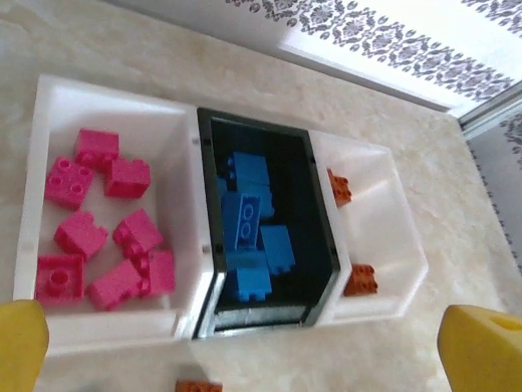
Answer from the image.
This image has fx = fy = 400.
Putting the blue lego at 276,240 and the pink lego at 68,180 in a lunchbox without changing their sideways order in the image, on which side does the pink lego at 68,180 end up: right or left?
Left.
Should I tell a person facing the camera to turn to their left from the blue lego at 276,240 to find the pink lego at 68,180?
No.
